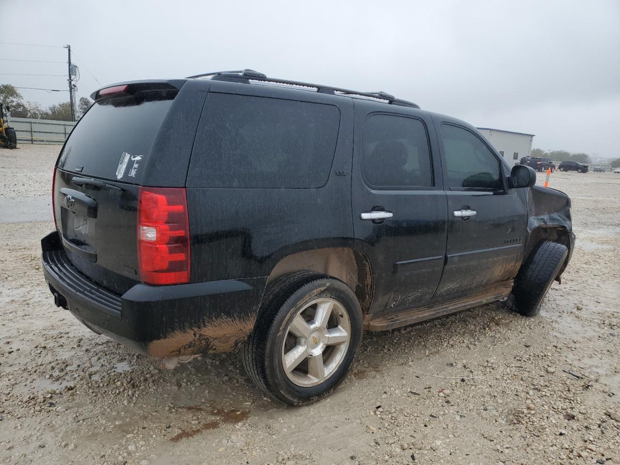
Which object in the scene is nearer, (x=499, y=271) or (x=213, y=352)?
(x=213, y=352)

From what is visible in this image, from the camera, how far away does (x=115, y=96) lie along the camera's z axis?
266 cm

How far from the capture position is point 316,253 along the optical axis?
280cm

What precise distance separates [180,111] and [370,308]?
1.76m

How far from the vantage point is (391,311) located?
324cm

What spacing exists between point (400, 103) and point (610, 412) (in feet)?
8.14

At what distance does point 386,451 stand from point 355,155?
1.72m

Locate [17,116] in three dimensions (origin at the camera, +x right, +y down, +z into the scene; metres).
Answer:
(-31.19, -12.38, 47.97)

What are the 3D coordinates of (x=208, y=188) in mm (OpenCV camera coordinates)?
(-504, -217, 2223)

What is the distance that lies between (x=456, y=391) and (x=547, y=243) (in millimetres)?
2102

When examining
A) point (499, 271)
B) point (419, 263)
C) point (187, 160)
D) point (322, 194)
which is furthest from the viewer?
point (499, 271)

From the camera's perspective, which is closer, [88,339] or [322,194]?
[322,194]

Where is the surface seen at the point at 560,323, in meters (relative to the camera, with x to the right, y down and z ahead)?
(2.39, 0.87, 4.30)

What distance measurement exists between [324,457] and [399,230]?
146cm

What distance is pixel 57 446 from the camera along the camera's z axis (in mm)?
2318

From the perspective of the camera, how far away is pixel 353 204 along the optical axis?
2.78m

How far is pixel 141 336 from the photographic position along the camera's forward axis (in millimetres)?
2150

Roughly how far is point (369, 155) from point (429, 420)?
1678 millimetres

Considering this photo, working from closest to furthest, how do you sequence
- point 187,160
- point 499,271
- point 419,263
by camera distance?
point 187,160
point 419,263
point 499,271

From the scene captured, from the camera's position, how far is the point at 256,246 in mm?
2381

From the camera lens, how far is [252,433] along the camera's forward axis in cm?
248

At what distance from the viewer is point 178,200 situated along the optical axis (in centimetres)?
213

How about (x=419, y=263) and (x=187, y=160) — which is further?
(x=419, y=263)
